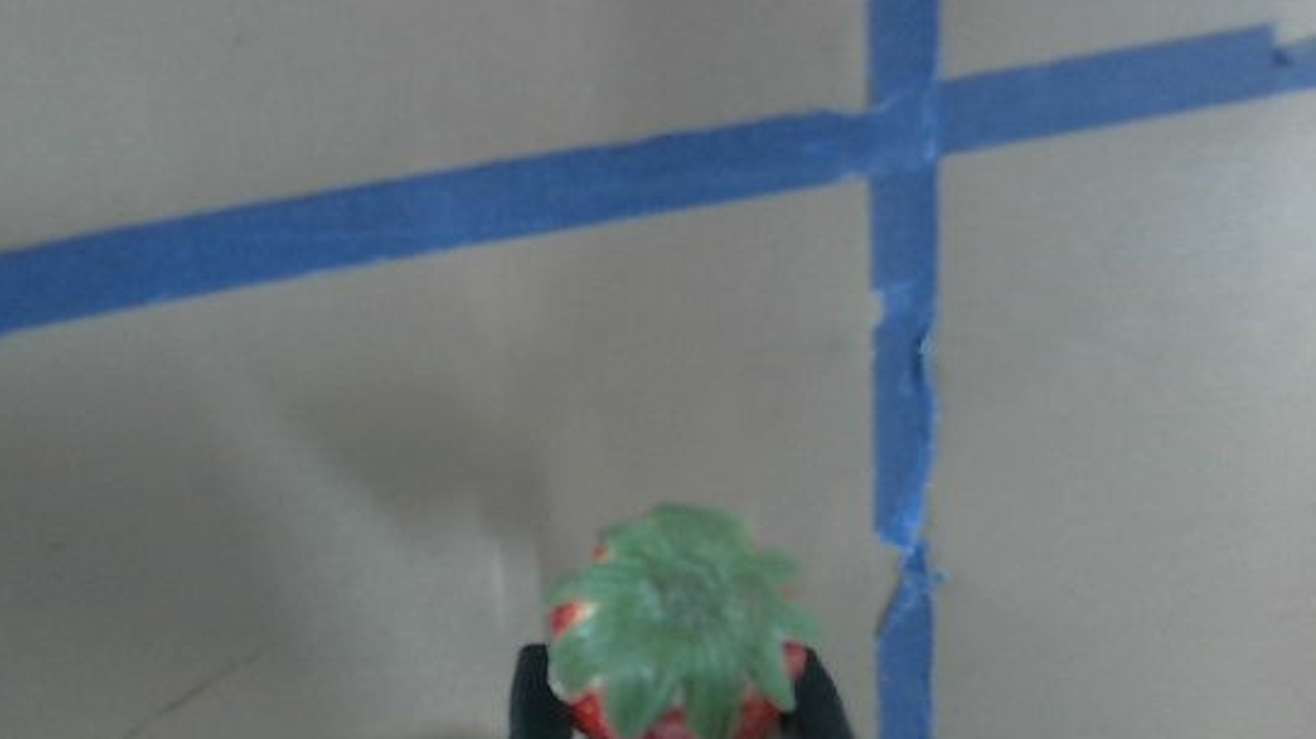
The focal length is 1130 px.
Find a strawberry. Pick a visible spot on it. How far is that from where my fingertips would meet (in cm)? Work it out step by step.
Where the fingertips would meet: at (670, 720), depth ≈ 15.9 cm
Strawberry: at (674, 652), depth ≈ 13.2 cm
Forward = object depth - fingertip depth = 13.2 - 15.9 = -2.7 cm
Right of the fingertips ≈ -0.1 cm
Down from the fingertips ≈ -1.4 cm
Total distance = √(forward² + right² + down²) = √((-2.7)² + (-0.1)² + (-1.4)²) = 3.0 cm
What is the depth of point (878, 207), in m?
0.152
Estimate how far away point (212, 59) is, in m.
0.129
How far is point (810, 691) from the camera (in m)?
0.141
